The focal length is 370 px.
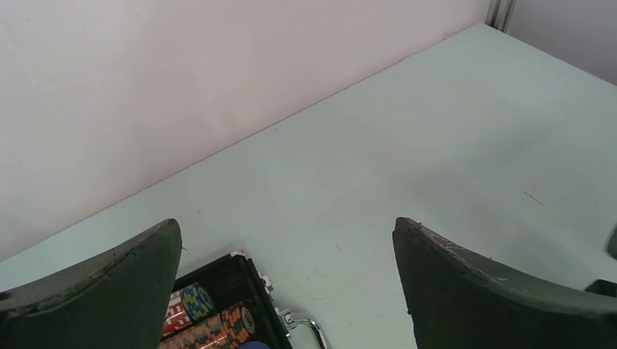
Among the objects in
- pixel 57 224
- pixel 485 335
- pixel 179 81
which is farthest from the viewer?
pixel 57 224

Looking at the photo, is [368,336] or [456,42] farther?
[456,42]

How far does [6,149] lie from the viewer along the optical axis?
400 millimetres

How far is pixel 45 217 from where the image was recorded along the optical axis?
0.48 meters

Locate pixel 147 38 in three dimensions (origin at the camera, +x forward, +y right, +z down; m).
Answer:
(0.409, -0.183, -0.155)

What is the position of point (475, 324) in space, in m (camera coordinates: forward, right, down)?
(0.086, 0.039, 0.035)

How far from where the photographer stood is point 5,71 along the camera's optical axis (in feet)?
1.17

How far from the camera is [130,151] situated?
0.49 metres

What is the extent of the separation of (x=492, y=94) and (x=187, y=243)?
0.49 metres

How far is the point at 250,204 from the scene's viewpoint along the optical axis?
486 millimetres

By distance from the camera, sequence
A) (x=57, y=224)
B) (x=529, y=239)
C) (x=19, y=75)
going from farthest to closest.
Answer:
(x=57, y=224) → (x=529, y=239) → (x=19, y=75)

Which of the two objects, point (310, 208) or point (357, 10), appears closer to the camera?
point (310, 208)

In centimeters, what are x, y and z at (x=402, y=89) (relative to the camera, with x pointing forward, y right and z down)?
(59.9, 15.1, -13.6)

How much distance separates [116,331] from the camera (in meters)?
0.09

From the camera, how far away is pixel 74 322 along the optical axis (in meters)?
0.07

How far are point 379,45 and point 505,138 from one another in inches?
9.50

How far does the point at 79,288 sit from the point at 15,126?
425mm

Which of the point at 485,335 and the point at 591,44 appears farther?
the point at 591,44

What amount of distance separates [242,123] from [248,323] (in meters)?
0.31

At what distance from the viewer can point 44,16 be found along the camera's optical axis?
0.34m

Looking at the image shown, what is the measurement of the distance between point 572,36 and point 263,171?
0.54 m

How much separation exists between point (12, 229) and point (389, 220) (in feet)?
1.62

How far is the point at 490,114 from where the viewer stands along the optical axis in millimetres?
542
